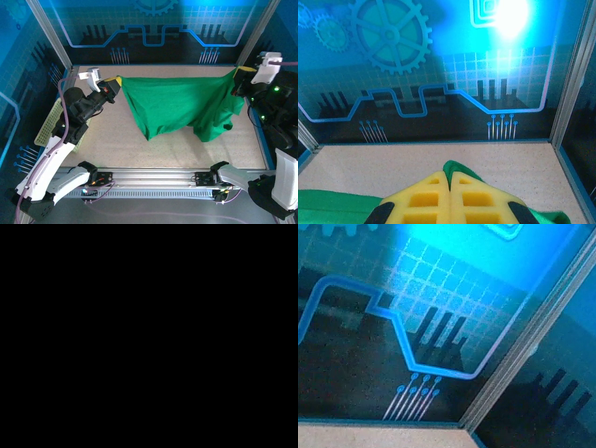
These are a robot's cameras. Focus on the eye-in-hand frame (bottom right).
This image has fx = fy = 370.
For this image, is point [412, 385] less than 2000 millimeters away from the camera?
Yes
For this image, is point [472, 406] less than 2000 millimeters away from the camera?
Yes
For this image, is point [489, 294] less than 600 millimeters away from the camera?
No
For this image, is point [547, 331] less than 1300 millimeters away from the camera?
Yes
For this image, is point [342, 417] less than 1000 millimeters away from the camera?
Yes
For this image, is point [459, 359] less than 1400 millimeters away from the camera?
Yes
